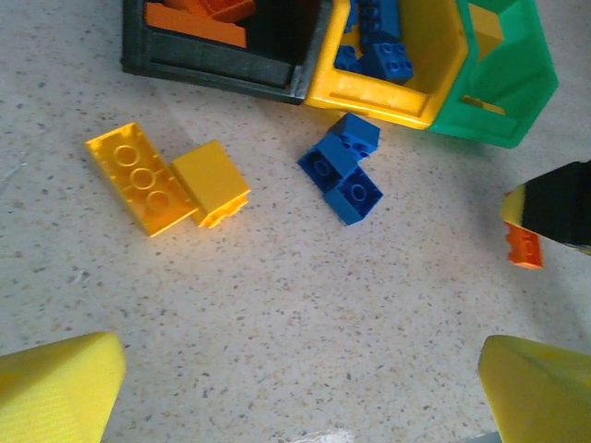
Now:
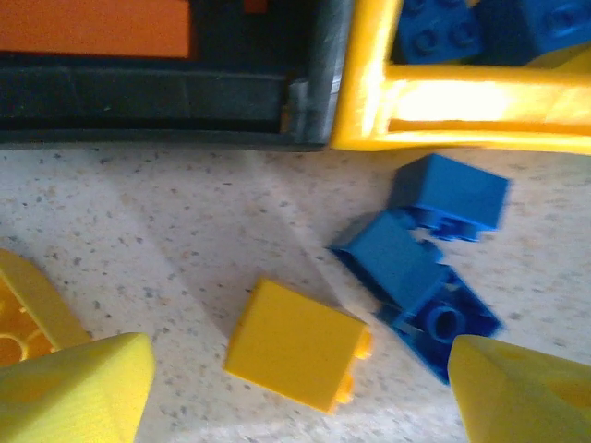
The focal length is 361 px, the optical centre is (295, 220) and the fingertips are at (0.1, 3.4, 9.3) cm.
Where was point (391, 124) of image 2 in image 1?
[331, 94]
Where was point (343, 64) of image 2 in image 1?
[316, 61]
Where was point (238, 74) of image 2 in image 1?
[272, 60]
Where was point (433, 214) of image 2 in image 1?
[350, 138]
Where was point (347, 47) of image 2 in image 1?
[319, 54]
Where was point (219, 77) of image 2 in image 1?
[264, 59]
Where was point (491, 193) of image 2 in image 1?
[373, 132]
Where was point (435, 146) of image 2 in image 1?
[348, 110]
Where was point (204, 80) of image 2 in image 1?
[257, 59]
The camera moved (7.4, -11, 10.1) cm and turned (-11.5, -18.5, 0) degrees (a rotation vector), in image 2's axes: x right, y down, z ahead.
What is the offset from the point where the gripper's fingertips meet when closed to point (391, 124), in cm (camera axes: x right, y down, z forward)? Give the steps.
In image 1: (331, 94)
Lens distortion: small
Without the rotation = (331, 94) rotated by (11.5, 18.5, 0) degrees = (469, -13)
Parallax in y = -13 - 124 = -137 px
Pixels from centre = -13 - 220 = -233 px
Depth = (focal length * move down - pixels from centre * move ahead) / parallax = (361 * (-11) - (-233) * 10.1) / (-137) = (-3971 - (-2353.3)) / (-137) = -1617.7 / (-137) = 11.8 cm
Right of the camera = (x - centre x) * depth / focal length = (391 - 295) * 11.8 / 361 = 3.1 cm
Down from the camera = (y - centre y) * depth / focal length = (124 - 220) * 11.8 / 361 = -3.1 cm
Offset = (right, down, depth) - fingertips = (3.1, -3.1, 11.8) - (0.1, 3.4, 9.3) = (3.0, -6.5, 2.5) cm
Between the fingers? no
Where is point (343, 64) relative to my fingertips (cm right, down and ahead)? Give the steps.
In image 1: (316, 61)
Lens distortion: small
Without the rotation = (316, 61) rotated by (11.5, 18.5, 0) degrees = (451, -54)
Parallax in y = -54 - 64 = -118 px
Pixels from centre = -54 - 220 = -274 px
Depth = (focal length * move down - pixels from centre * move ahead) / parallax = (361 * (-11) - (-274) * 10.1) / (-118) = (-3971 - (-2767.4)) / (-118) = -1203.6 / (-118) = 10.2 cm
Right of the camera = (x - centre x) * depth / focal length = (343 - 295) * 10.2 / 361 = 1.4 cm
Down from the camera = (y - centre y) * depth / focal length = (64 - 220) * 10.2 / 361 = -4.4 cm
Offset = (right, down, depth) - fingertips = (1.4, -4.4, 10.2) - (0.1, 3.4, 9.3) = (1.3, -7.8, 0.9) cm
Between the fingers? no
